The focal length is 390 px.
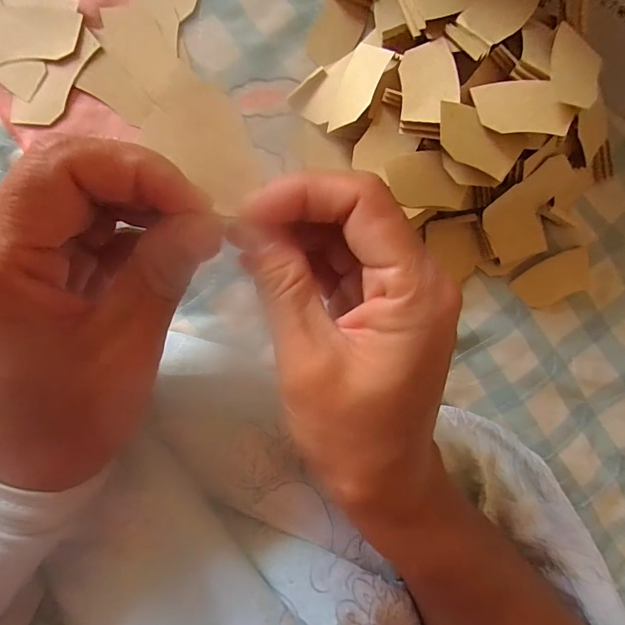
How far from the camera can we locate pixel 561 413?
0.24 metres

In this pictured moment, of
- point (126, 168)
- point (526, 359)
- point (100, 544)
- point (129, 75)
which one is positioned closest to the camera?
point (126, 168)

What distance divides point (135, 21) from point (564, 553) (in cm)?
38.0

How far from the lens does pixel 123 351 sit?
12.3cm

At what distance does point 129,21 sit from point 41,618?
29.1 cm

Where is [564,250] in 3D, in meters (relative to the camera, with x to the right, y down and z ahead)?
(0.150, -0.037, 0.233)

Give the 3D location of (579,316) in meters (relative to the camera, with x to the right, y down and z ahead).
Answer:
(0.166, 0.003, 0.243)

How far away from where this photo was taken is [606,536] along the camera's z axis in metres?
0.25

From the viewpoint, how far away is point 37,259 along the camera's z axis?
10.8 cm

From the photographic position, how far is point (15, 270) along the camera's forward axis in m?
0.10

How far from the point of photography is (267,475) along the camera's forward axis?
18.0cm

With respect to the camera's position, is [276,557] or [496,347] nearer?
[276,557]

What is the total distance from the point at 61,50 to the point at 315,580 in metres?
0.28

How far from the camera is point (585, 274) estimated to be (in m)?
0.24

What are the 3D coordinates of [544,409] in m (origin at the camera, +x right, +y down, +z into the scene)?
(0.142, 0.059, 0.240)

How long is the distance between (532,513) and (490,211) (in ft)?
0.59

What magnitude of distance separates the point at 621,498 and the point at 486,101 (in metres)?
0.26

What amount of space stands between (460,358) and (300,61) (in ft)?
0.63

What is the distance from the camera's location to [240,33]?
0.695 feet

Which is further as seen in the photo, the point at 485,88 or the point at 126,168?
the point at 485,88

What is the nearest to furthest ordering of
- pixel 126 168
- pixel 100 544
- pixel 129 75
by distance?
pixel 126 168 < pixel 100 544 < pixel 129 75

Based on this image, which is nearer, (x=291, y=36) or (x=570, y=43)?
(x=570, y=43)

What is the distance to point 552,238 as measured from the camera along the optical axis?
23.2 centimetres
